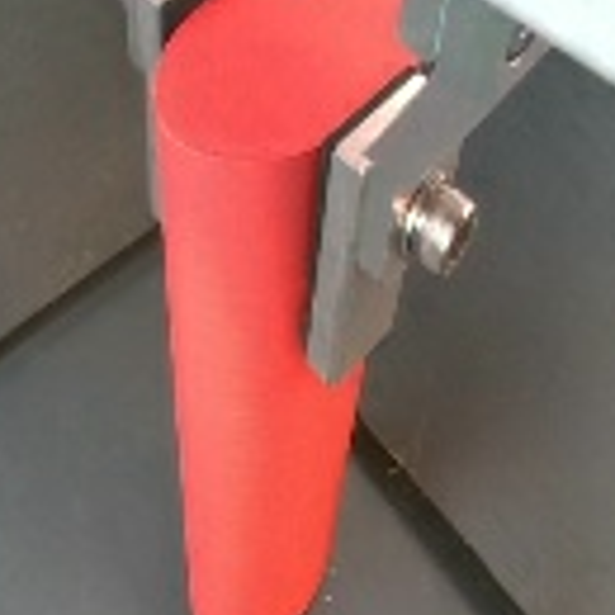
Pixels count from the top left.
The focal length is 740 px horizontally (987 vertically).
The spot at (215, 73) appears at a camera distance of 130 mm.
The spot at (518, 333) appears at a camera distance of 241 mm.
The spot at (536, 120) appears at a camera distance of 247 mm.
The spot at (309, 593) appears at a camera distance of 229 mm.
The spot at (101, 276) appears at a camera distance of 296 mm.
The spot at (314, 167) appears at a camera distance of 124 mm.
